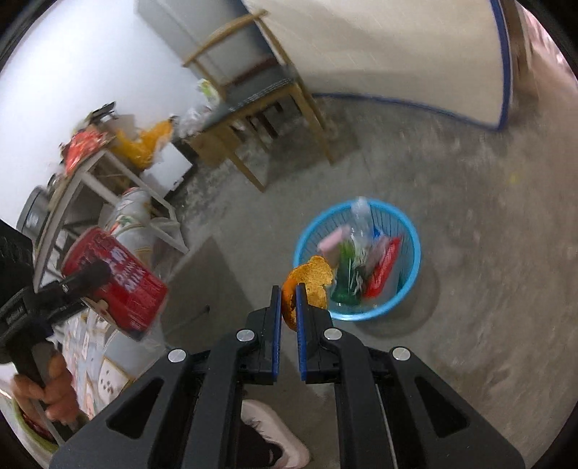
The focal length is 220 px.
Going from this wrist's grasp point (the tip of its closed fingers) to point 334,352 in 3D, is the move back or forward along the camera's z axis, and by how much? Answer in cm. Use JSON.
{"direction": "back", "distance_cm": 5.8}

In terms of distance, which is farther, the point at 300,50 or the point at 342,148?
the point at 300,50

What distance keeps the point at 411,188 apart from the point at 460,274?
1.072ft

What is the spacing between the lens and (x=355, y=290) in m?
0.429

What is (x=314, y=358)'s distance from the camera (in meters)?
0.069

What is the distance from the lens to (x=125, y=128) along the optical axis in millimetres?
1483

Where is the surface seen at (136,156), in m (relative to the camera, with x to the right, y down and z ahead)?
(-1.161, -0.639, 1.349)

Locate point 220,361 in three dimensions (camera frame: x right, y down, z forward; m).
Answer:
(-0.022, 0.041, 0.064)

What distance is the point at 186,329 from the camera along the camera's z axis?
0.818m

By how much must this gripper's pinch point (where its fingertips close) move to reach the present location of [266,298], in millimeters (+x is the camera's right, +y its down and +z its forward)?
(-68, 159, 579)

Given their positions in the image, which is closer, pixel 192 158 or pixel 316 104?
pixel 316 104

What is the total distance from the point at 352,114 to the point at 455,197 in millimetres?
725

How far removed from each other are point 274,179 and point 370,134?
1.613ft

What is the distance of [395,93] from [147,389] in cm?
125.1

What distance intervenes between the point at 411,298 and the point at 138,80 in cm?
242.9

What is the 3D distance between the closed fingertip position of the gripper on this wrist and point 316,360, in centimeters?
6.2

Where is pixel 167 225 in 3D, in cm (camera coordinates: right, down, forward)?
(-68.5, -7.6, 114.3)

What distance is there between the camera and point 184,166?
5.008ft

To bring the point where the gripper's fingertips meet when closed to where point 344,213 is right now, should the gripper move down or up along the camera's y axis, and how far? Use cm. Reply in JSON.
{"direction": "up", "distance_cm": 9.3}

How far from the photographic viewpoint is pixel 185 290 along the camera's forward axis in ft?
3.093

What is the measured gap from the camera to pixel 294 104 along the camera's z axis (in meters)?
1.375

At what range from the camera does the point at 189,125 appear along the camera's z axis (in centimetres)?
129.4

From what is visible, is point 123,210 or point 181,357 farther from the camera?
point 123,210

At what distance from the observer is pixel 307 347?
7.3 cm

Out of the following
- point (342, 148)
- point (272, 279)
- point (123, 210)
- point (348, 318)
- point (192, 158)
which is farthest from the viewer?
point (192, 158)

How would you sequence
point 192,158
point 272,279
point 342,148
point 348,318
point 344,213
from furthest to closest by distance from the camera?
point 192,158
point 342,148
point 272,279
point 344,213
point 348,318

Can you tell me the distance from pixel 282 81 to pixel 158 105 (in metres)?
1.691
